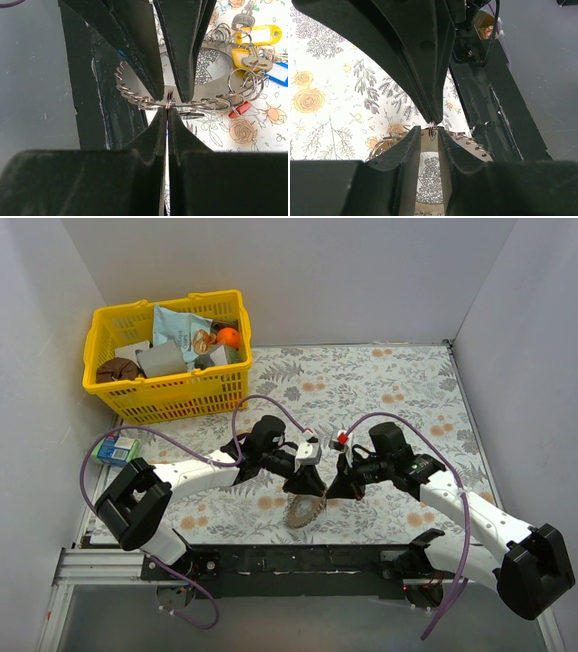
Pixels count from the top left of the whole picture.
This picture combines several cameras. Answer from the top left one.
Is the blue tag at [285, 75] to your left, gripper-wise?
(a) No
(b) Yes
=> a
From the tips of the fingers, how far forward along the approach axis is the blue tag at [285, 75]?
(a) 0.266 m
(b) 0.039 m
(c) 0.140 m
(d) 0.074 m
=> d
